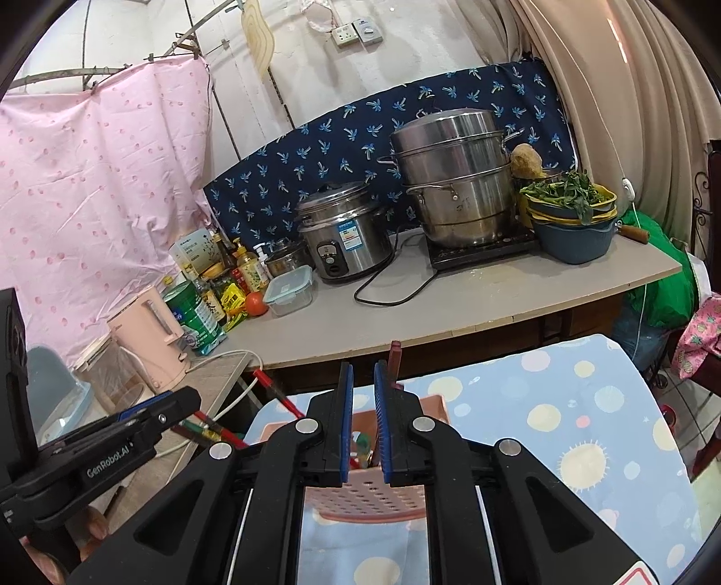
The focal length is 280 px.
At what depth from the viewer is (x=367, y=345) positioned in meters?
0.522

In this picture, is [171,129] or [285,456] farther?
[171,129]

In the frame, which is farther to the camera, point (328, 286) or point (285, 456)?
point (328, 286)

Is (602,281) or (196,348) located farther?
(196,348)

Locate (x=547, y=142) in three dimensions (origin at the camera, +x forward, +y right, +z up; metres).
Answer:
(0.640, 0.595, 0.516)

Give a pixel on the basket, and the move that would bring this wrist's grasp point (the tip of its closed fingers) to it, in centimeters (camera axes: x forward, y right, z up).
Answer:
(365, 495), offset (8.4, 0.2, -14.2)

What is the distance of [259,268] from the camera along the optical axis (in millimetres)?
964

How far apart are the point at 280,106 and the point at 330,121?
0.951ft

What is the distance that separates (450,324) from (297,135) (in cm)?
83.1

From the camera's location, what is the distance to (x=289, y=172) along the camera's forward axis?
0.935m

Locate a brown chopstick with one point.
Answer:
(395,360)

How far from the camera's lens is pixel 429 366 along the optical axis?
56.5cm

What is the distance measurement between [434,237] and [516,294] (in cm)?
27.0

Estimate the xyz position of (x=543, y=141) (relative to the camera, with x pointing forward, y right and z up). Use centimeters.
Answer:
(64.8, 58.3, 52.2)

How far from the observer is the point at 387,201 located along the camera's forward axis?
961 millimetres

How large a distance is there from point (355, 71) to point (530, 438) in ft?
3.900

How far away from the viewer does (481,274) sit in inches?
23.49

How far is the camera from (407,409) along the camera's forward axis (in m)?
0.089

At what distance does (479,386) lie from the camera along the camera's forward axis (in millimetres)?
377
